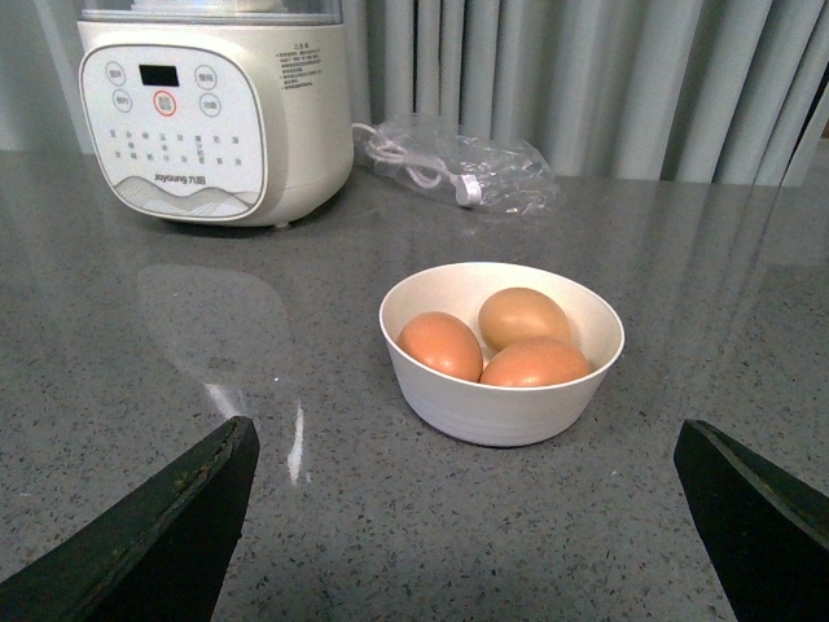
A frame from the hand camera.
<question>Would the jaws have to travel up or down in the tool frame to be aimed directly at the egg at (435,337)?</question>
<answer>down</answer>
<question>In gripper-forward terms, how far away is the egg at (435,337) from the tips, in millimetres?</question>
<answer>133</answer>
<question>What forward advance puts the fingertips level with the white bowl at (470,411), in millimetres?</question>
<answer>95</answer>
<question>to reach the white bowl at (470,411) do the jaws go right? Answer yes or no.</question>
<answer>Yes</answer>
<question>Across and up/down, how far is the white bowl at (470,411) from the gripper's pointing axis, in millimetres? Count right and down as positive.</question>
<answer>15, 75</answer>
